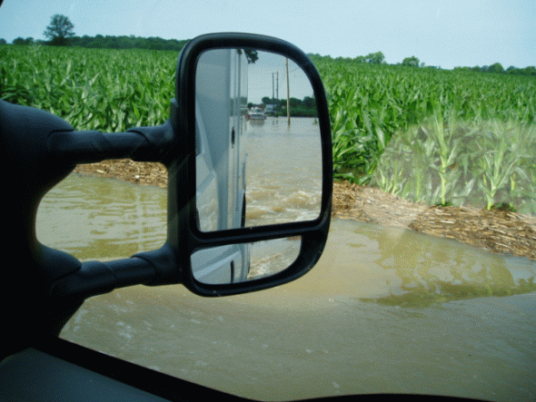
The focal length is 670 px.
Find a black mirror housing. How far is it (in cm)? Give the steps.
Position in the image: (187, 175)
Edge pixels: (233, 34), (243, 291)
Apparent span = sqrt((243 - 233)**2 + (291 - 34)**2) = 257 px
Physical span ~ 33.7 cm
Depth = focal length * physical span / apparent span = 670 * 33.7 / 257 = 87.9 cm
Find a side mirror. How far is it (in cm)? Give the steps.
Position in the image: (207, 167)
Edge pixels: (14, 235), (330, 134)
Apparent span = sqrt((330 - 14)**2 + (235 - 134)**2) = 332 px
Physical span ~ 48.7 cm
Depth = focal length * physical span / apparent span = 670 * 48.7 / 332 = 98.3 cm
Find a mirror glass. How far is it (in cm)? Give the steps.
Position in the image: (255, 141)
Edge pixels: (246, 50), (263, 224)
Apparent span = sqrt((263 - 246)**2 + (224 - 50)**2) = 175 px
Physical span ~ 28.2 cm
Depth = focal length * physical span / apparent span = 670 * 28.2 / 175 = 108.0 cm
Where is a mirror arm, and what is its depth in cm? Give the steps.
Position in the image: (111, 144)
Edge pixels: (48, 148), (172, 142)
Apparent span = sqrt((172 - 48)**2 + (148 - 142)**2) = 124 px
Physical span ~ 14.9 cm
Depth = focal length * physical span / apparent span = 670 * 14.9 / 124 = 80.5 cm
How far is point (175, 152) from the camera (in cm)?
82.1
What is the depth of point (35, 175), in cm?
82.0
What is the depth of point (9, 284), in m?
0.858
